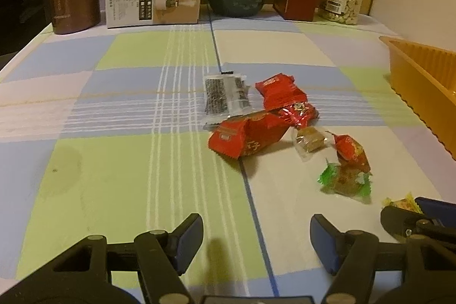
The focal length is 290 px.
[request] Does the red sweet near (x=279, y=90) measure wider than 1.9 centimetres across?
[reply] Yes
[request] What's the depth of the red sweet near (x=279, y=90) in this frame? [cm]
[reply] 29.5
